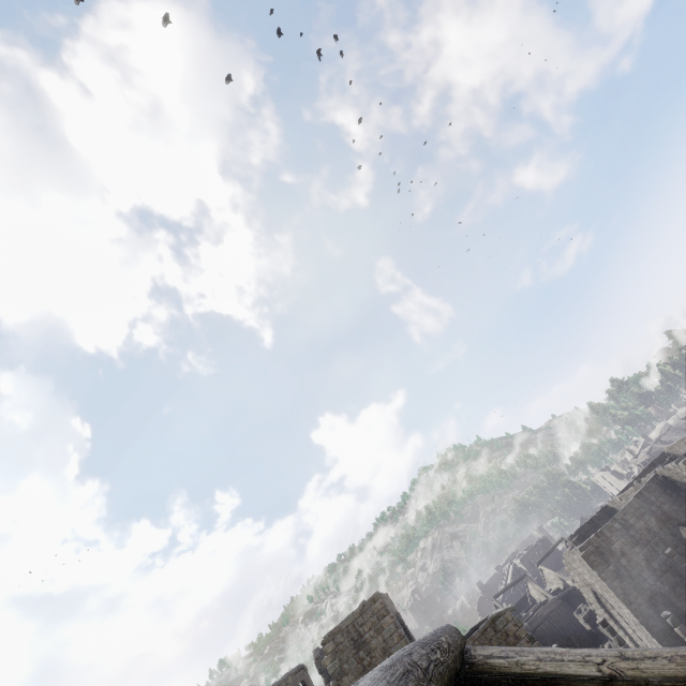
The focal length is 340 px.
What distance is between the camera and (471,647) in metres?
4.49

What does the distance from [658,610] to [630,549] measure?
143 inches

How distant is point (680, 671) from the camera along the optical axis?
3.73 metres

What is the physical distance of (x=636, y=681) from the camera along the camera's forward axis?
379 centimetres

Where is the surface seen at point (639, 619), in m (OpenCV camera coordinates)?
(20.12, 18.73, 23.28)

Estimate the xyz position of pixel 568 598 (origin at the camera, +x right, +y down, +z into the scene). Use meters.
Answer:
(26.37, 29.88, 40.09)

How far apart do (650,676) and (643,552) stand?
31457 millimetres

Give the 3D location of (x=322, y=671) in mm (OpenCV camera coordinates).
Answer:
(-1347, 21177, 22109)

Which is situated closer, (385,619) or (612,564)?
(385,619)

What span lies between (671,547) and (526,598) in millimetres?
24662

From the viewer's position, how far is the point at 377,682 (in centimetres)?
206

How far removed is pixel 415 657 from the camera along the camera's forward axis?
9.04 feet

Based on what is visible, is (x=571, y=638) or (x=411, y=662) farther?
(x=571, y=638)

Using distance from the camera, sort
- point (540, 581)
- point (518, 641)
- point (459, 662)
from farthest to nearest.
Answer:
point (540, 581), point (518, 641), point (459, 662)

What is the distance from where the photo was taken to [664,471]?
27984 millimetres

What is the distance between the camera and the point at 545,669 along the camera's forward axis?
159 inches

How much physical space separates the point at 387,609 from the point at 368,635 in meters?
1.67

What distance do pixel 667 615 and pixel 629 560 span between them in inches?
174

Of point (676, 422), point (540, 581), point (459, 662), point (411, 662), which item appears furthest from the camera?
point (676, 422)

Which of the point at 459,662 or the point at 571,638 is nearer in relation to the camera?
the point at 459,662

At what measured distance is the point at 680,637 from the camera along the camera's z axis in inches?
895

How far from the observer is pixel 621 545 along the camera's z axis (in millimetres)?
26047

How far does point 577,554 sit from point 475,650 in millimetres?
30236
